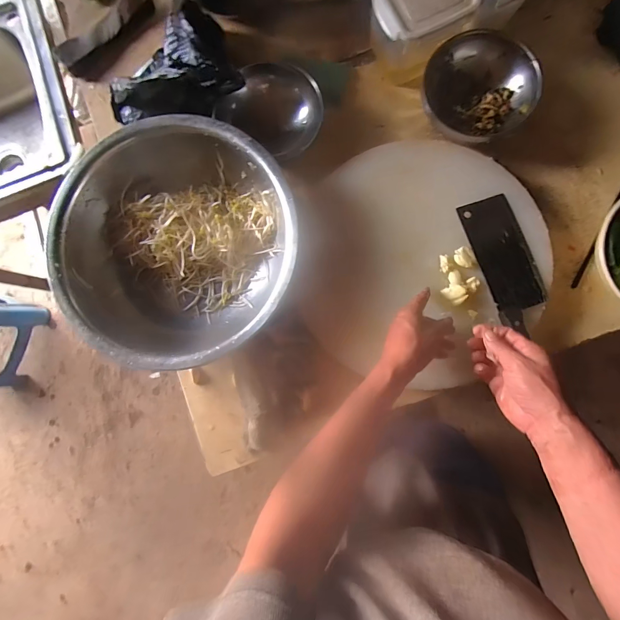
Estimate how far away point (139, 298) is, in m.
0.47
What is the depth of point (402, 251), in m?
0.48
